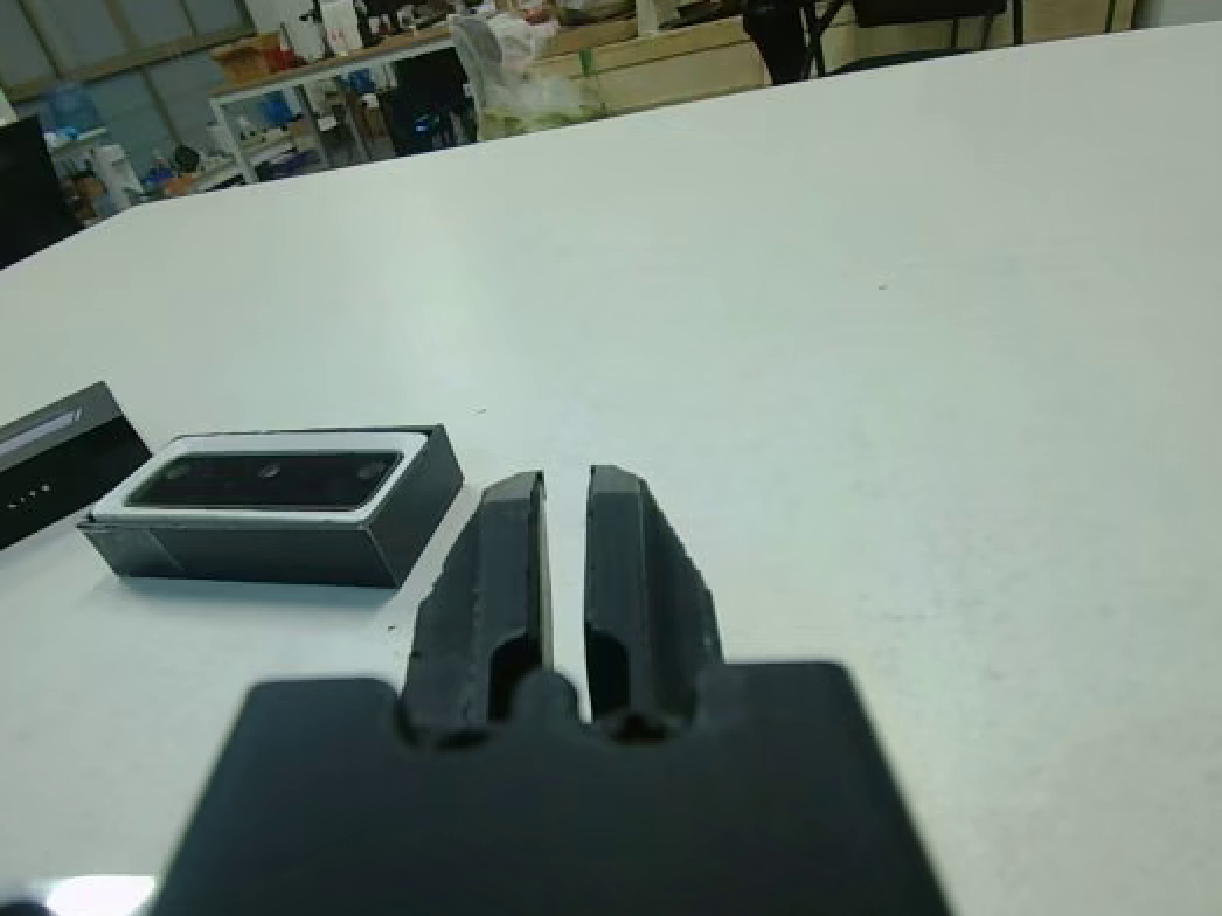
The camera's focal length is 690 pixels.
the box at 279,505 long side = 11.0 centimeters
